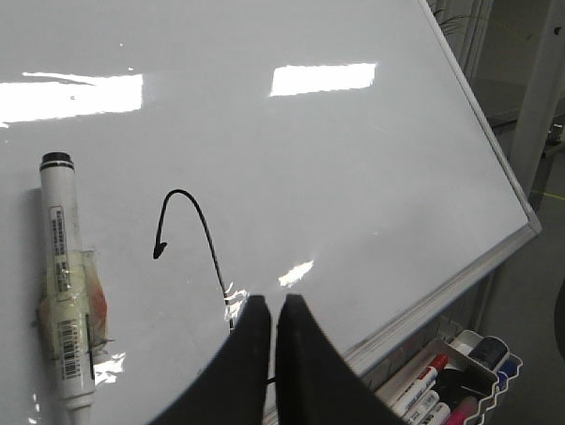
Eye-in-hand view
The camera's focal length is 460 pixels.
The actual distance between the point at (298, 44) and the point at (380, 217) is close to 176mm.
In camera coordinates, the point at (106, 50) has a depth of 297mm.
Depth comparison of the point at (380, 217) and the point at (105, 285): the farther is the point at (380, 217).
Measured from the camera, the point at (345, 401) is 72mm away.
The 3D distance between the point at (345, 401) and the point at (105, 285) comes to 205mm.
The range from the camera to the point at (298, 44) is 426mm.
